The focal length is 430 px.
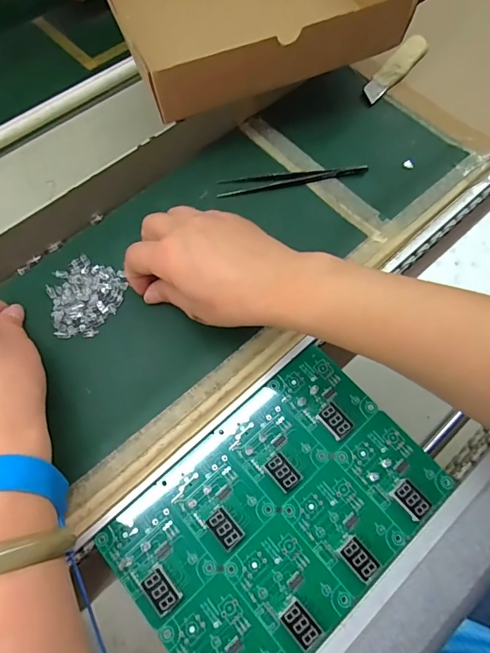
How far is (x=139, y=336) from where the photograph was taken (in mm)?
330

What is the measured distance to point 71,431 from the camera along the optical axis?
29.6 centimetres

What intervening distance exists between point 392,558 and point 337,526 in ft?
0.128

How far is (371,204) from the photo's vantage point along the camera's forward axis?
1.233ft

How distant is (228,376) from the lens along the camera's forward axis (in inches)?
12.23

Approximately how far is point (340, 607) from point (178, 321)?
0.723 feet

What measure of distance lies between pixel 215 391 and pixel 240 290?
0.085 metres

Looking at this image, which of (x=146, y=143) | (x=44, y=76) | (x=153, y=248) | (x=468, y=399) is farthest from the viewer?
(x=44, y=76)

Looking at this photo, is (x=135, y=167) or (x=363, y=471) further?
(x=135, y=167)

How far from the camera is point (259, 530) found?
0.931 ft

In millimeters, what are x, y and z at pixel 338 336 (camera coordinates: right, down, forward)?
(56, 6, 256)

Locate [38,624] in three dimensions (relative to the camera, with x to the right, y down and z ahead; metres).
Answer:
(-0.096, 0.138, 0.198)

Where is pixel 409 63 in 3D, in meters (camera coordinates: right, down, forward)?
(0.169, -0.271, 0.441)

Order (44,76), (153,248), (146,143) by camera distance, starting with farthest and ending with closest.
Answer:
1. (44,76)
2. (146,143)
3. (153,248)

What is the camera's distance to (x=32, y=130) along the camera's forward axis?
529mm

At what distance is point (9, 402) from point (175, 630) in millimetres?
171

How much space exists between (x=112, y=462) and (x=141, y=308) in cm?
11.6

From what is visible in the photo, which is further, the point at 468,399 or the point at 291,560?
the point at 291,560

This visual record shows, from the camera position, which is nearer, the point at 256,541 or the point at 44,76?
the point at 256,541

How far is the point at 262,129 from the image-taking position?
414 mm

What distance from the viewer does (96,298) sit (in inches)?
13.15

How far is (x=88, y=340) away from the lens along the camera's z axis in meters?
0.324

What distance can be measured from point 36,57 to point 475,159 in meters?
1.959
